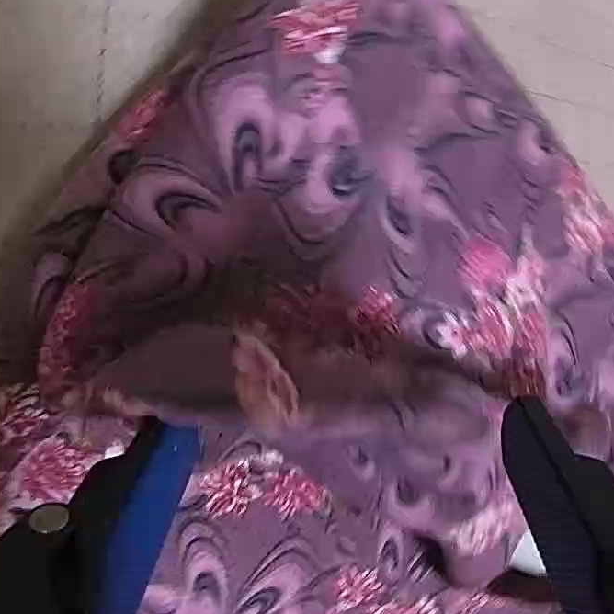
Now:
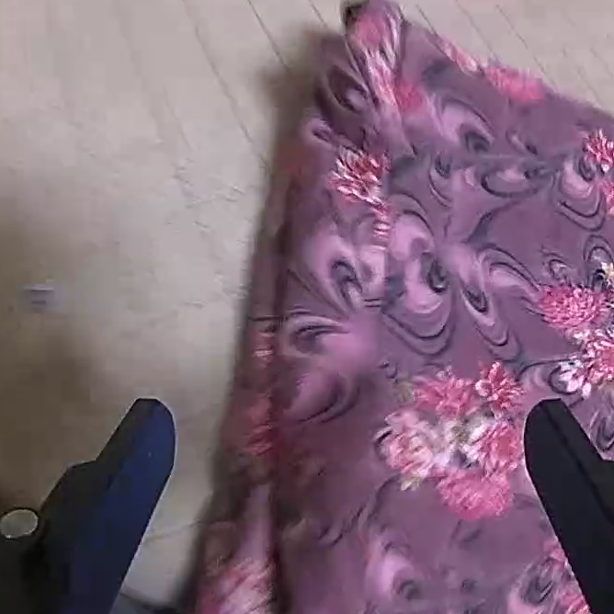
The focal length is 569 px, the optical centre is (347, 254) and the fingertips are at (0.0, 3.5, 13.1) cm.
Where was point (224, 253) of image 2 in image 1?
[102, 81]
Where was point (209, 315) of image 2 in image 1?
[48, 152]
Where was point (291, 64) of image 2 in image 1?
out of view
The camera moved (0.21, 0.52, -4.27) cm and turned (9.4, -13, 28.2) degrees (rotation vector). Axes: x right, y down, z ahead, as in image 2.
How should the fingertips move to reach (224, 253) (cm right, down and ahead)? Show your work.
Same point in image 1: (102, 81)
Lens distortion: too large to triangulate
Depth: about 18.8 cm
Right of the camera = (x - centre x) * depth / focal length = (224 - 347) * 18.8 / 569 = -4.1 cm
Down from the camera = (y - centre y) * depth / focal length = (253 - 254) * 18.8 / 569 = 0.0 cm
Offset = (right, down, depth) - fingertips = (-4.1, 0.0, 18.8) - (0.0, 3.5, 13.1) = (-4.1, -3.5, 5.7) cm
Would closing now pinch that exact spot? no
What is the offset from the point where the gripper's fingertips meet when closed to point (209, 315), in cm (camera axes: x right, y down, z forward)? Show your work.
Same point in image 1: (48, 152)
Lens distortion: large, but it mostly cancels out here
Without the rotation = (48, 152) rotated by (-9.4, 13, -28.2) degrees = (203, 358)
Shift in y = 358 - 315 = 43 px
Pixels from centre = 358 - 254 = 104 px
Depth = (focal length * move down - pixels from centre * move ahead) / shift = (569 * 0.52 - 104 * (-4.27)) / 43 = (295.88 - (-444.08)) / 43 = 739.96 / 43 = 17.2 cm
Right of the camera = (x - centre x) * depth / focal length = (209 - 347) * 17.2 / 569 = -4.2 cm
Down from the camera = (y - centre y) * depth / focal length = (315 - 254) * 17.2 / 569 = 1.8 cm
Offset = (right, down, depth) - fingertips = (-4.2, 1.8, 17.2) - (0.0, 3.5, 13.1) = (-4.2, -1.7, 4.1) cm
Would closing now pinch that exact spot? no
